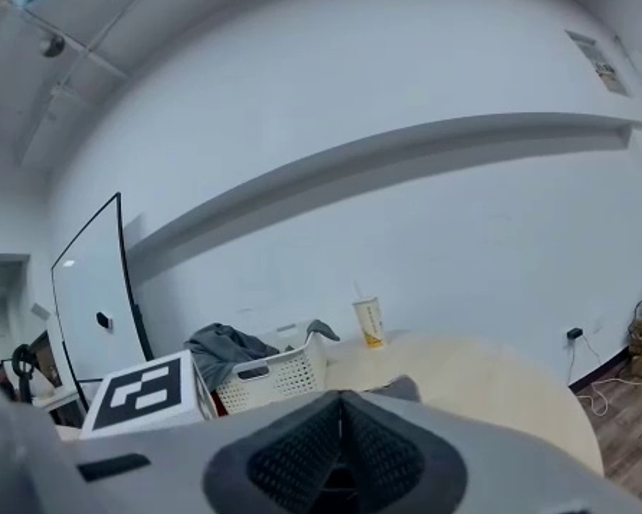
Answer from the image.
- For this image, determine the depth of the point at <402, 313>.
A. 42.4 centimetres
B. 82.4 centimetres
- B.
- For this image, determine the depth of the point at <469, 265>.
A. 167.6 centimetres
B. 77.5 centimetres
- B.
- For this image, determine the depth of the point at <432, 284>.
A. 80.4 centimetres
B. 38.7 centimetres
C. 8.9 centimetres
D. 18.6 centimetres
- A.
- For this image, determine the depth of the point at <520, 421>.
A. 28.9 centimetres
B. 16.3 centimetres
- B.
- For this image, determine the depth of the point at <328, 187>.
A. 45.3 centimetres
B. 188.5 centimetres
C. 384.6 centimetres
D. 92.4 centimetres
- D.
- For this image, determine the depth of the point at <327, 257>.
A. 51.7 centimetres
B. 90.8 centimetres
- B.
